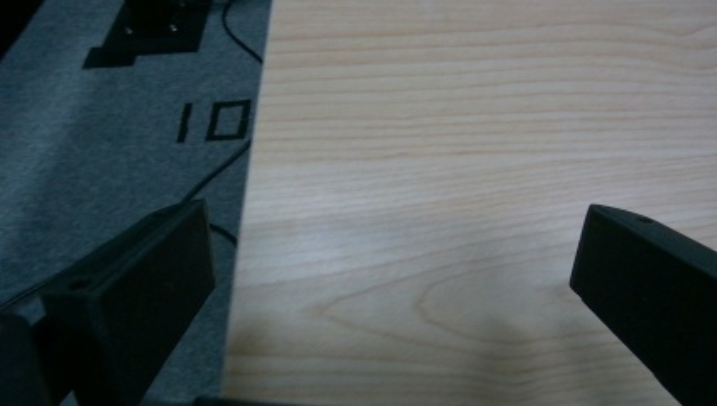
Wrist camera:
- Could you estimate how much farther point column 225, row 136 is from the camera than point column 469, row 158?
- 83.6 centimetres.
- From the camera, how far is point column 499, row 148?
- 14.4 centimetres.
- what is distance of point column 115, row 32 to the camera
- 122.8 centimetres.
